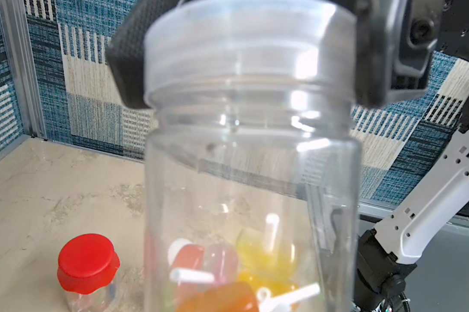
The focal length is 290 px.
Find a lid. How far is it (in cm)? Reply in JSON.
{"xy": [88, 259], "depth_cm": 36.6}
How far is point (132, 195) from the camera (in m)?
0.609
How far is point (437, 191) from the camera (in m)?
0.392
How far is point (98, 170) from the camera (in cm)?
64.3
